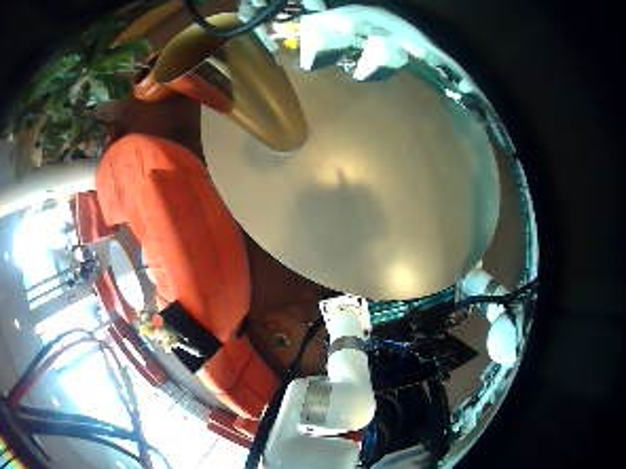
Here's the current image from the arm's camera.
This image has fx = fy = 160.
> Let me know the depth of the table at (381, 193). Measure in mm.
~333 mm
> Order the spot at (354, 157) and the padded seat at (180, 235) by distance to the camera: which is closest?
the spot at (354, 157)
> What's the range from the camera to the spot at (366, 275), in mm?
~363 mm
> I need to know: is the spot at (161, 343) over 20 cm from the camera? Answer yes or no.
yes
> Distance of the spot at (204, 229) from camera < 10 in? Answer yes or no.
no
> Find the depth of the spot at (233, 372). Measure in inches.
~34.8 in
